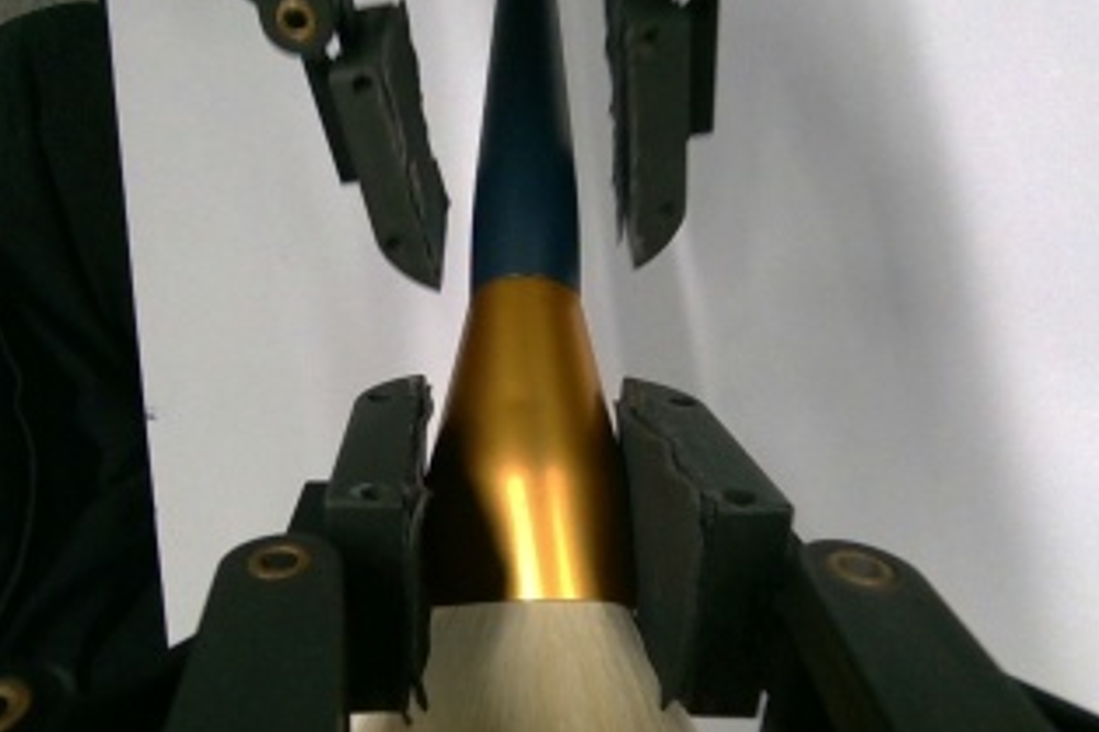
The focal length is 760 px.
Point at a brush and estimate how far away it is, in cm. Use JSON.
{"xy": [544, 726], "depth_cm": 6.6}
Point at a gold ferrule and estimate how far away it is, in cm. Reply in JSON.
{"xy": [526, 530], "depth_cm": 7.8}
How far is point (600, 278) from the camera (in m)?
0.21
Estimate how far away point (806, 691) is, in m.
0.07
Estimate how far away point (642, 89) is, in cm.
10.1
